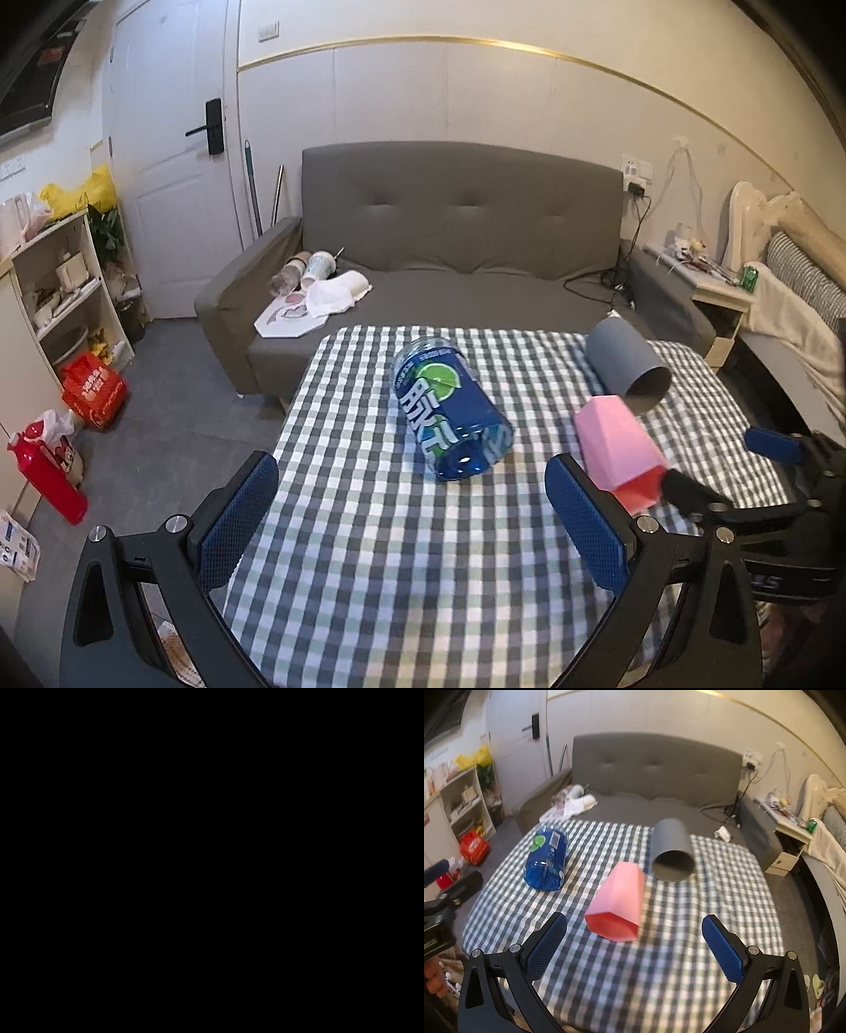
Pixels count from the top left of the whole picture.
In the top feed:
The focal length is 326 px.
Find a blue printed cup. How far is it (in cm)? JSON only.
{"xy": [450, 411], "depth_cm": 22.3}
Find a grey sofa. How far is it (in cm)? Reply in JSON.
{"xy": [450, 233], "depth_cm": 103.1}
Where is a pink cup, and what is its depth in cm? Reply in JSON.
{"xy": [619, 451], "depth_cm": 20.0}
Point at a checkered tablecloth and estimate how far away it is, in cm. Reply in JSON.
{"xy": [402, 556], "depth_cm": 19.6}
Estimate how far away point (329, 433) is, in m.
0.28
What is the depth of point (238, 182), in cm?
105.5
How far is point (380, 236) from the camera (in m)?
1.05
